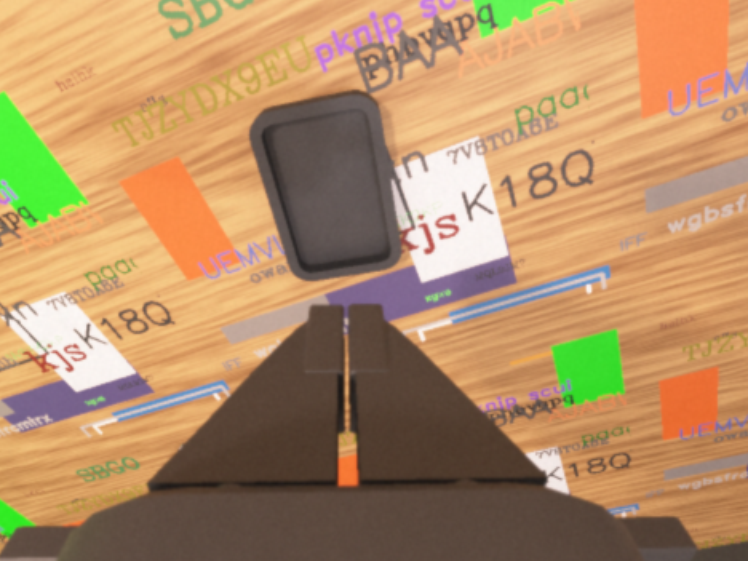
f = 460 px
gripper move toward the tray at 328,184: left: 0 in, up: 0 in, forward: 5 in
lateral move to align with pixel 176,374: left: 4 in
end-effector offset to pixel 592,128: right: 5 in, up: 1 in, forward: 4 in
